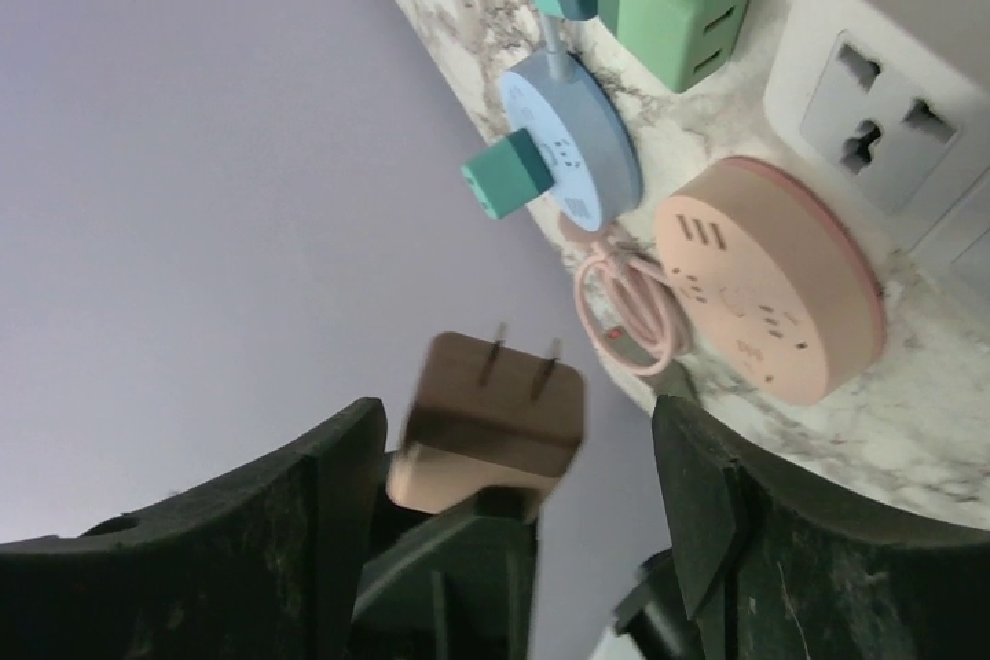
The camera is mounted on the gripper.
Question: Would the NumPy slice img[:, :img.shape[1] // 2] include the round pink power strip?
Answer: no

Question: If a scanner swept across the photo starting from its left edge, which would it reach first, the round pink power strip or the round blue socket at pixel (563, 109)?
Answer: the round blue socket

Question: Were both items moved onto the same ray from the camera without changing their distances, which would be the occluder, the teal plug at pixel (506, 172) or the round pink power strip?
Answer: the round pink power strip

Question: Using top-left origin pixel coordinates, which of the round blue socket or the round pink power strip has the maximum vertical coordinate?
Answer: the round pink power strip

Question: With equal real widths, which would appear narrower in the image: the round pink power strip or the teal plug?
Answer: the teal plug

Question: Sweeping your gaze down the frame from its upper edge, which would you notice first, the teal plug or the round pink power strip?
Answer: the teal plug

